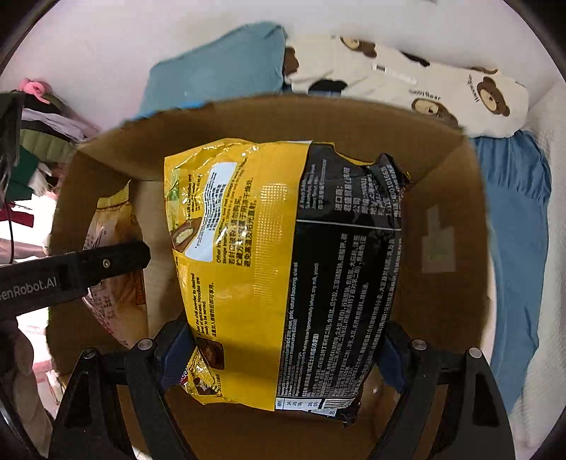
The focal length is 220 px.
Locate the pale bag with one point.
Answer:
[122, 307]

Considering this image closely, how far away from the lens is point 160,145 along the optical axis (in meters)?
0.15

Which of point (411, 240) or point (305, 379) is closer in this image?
point (305, 379)

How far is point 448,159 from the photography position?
0.371 ft

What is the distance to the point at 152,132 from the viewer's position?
0.449 ft

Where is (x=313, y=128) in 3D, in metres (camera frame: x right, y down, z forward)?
(0.020, -0.073, 0.129)

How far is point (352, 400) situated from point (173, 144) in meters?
0.22

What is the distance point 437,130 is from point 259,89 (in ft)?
2.37

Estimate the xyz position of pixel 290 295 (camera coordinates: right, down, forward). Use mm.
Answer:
(3, 19, 73)

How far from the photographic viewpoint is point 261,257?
72mm

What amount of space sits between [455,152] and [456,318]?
4.27 inches

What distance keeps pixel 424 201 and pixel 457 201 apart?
4.6 centimetres

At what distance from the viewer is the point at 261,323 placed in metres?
0.08

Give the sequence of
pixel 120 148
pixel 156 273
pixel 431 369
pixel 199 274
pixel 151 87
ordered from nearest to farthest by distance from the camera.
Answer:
pixel 431 369 → pixel 199 274 → pixel 120 148 → pixel 156 273 → pixel 151 87

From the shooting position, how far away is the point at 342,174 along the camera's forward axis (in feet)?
0.24

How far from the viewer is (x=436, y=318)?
11.7 cm

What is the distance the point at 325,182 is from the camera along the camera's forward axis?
0.07 meters

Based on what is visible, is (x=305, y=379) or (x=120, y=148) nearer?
(x=305, y=379)
